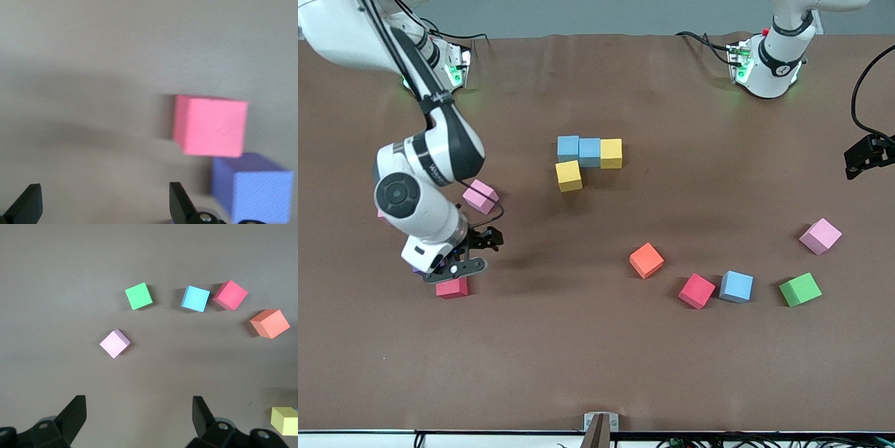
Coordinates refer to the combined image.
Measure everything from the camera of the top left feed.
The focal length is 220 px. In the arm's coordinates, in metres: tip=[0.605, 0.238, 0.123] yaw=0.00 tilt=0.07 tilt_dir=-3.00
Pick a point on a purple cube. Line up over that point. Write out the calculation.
Purple cube: pixel (252, 187)
Spot straight below the gripper: (117, 140)
Gap right in the image ≈ 0.154 m
Gap up in the image ≈ -0.041 m
Image right, in the arm's axes = (cos(yaw), sin(yaw)) = (cos(0.00), sin(0.00)) = (1.000, 0.000)
Image up, in the arm's axes = (-sin(yaw), cos(yaw)) = (0.000, 1.000)
Move = gap right × image right + gap up × image up = 0.154 × (1.000, 0.000) + (-0.041) × (0.000, 1.000) = (0.154, -0.041) m
Target = tip + move = (0.605, 0.238) + (0.154, -0.041) = (0.759, 0.197) m
Length of the move = √(0.154² + (-0.041)²) = 0.159 m
Lined up to begin with (within 0.02 m)? 0.159 ≥ 0.02, so no
